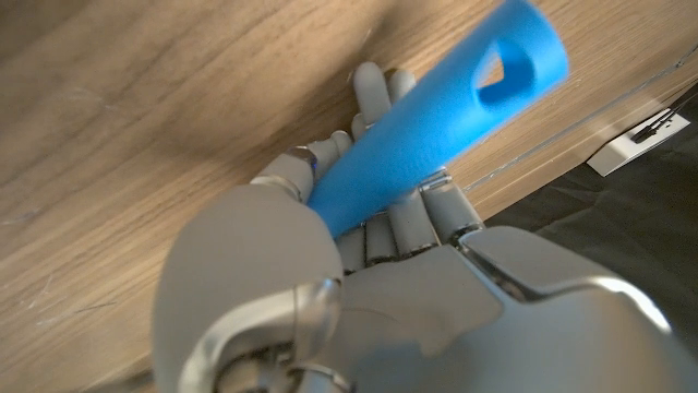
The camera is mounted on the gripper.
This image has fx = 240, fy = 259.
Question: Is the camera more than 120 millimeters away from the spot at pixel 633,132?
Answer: Yes.

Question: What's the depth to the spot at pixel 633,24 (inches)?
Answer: 6.3

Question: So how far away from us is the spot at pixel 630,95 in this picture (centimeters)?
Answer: 23.8

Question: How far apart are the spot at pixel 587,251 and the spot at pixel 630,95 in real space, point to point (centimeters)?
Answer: 36.4

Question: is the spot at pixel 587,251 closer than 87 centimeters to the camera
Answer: Yes.

